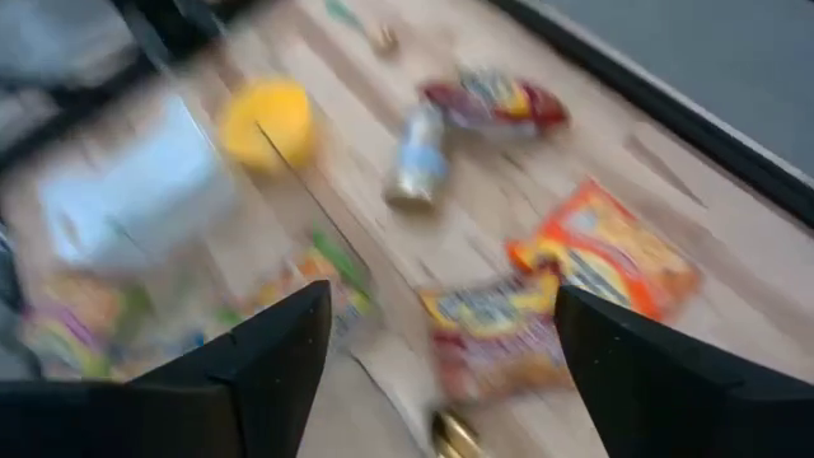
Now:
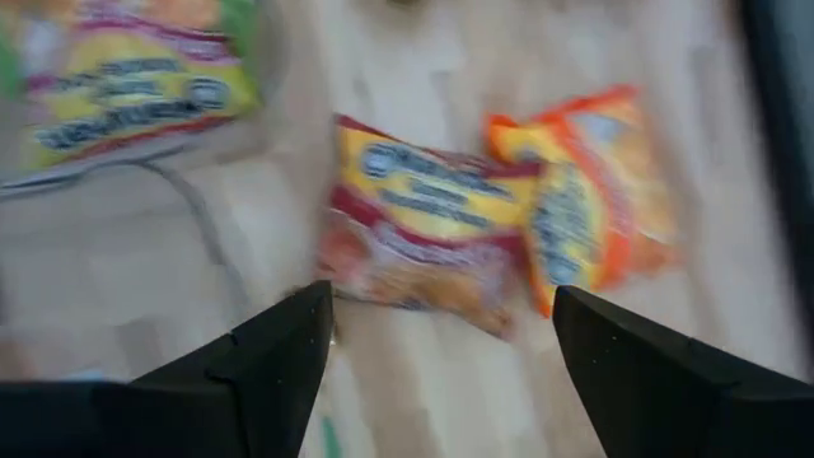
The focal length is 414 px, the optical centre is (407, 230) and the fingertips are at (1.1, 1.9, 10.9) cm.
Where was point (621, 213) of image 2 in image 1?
[628, 264]
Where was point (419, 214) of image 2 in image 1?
[489, 326]
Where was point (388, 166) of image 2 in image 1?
[456, 305]
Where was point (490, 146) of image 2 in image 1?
[518, 264]
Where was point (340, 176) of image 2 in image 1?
[433, 324]
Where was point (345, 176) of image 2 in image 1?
[436, 322]
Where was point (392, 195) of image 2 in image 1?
[467, 321]
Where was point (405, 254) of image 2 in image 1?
[492, 356]
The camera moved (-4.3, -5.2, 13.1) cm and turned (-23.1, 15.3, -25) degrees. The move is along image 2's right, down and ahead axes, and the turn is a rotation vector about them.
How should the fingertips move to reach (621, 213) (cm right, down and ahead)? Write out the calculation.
In image 1: (628, 264)
Lens distortion: small
With the camera's turn undone = (628, 264) rotated by (23.1, -15.3, 25) degrees = (508, 164)
Parallax in x = 508 - 621 = -113 px
Pixels from centre = 508 - 407 = 101 px
Depth = (focal length * move right - pixels from centre * move ahead) / parallax = (414 * (-4.3) - 101 * 13.1) / (-113) = (-1780.2 - 1323.1) / (-113) = -3103.3 / (-113) = 27.5 cm
Right of the camera ≈ 14.4 cm
Down from the camera ≈ -1.2 cm
Offset = (right, down, depth) - fingertips = (14.4, -1.2, 27.5) - (1.1, 1.9, 10.9) = (13.3, -3.1, 16.6) cm
Between the fingers? no
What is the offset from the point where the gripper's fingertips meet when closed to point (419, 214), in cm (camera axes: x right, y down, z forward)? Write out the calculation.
In image 1: (489, 326)
Lens distortion: small
With the camera's turn undone = (489, 326) rotated by (23.1, -15.3, 25) degrees = (368, 162)
Parallax in y = 162 - 214 = -52 px
Pixels from centre = 162 - 230 = -68 px
Depth = (focal length * move down - pixels from centre * move ahead) / parallax = (414 * (-5.2) - (-68) * 13.1) / (-52) = (-2152.8 - (-890.8)) / (-52) = -1262 / (-52) = 24.3 cm
Right of the camera = (x - centre x) * depth / focal length = (419 - 407) * 24.3 / 414 = 0.7 cm
Down from the camera = (y - centre y) * depth / focal length = (214 - 230) * 24.3 / 414 = -0.9 cm
Offset = (right, down, depth) - fingertips = (0.7, -0.9, 24.3) - (1.1, 1.9, 10.9) = (-0.4, -2.8, 13.4) cm
Between the fingers? no
